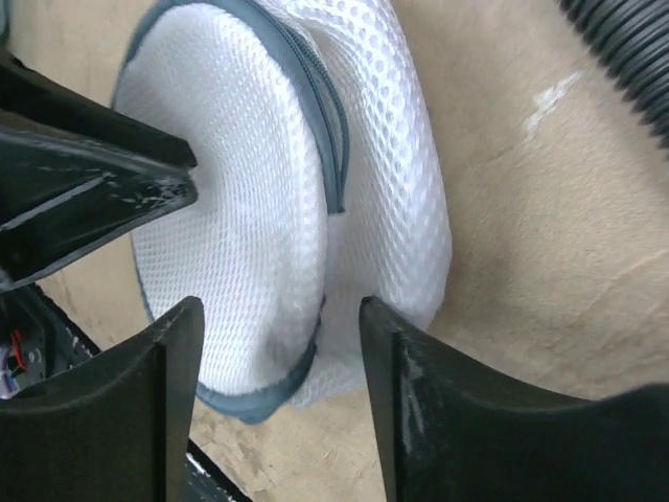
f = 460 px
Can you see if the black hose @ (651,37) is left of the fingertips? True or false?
False

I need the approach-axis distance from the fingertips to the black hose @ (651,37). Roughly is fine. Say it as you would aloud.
Fifteen millimetres

